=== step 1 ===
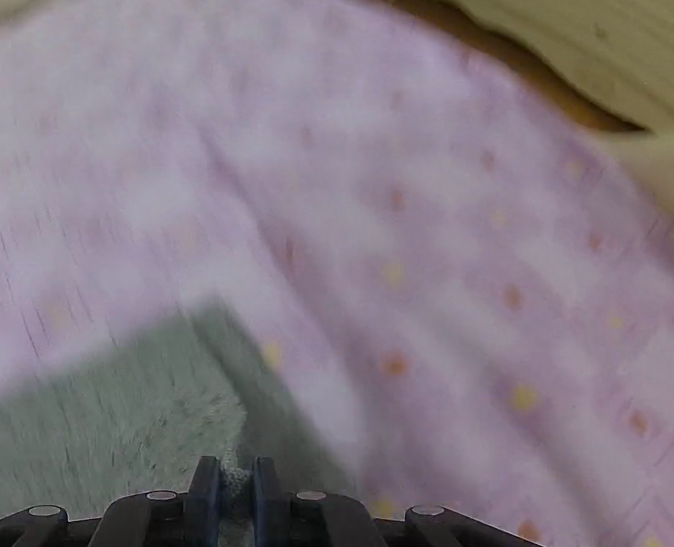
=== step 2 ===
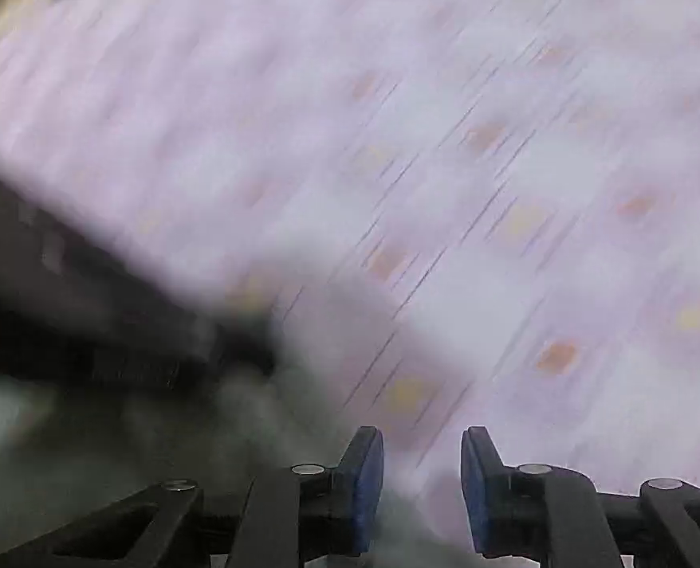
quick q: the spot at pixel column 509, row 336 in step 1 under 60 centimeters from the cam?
Yes
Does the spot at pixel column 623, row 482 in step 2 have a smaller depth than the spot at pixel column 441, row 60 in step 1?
Yes
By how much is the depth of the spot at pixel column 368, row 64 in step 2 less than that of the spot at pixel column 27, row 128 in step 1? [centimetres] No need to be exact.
7 centimeters
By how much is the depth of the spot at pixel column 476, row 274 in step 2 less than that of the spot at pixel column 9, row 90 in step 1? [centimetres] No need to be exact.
22 centimeters
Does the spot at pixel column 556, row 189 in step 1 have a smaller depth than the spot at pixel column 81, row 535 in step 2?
No
